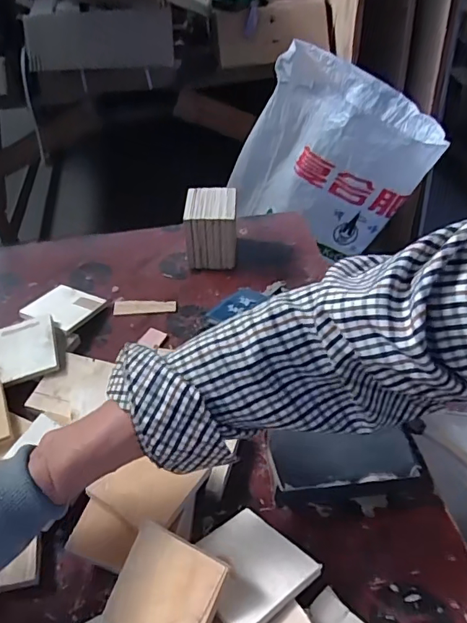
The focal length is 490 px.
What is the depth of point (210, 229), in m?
0.723
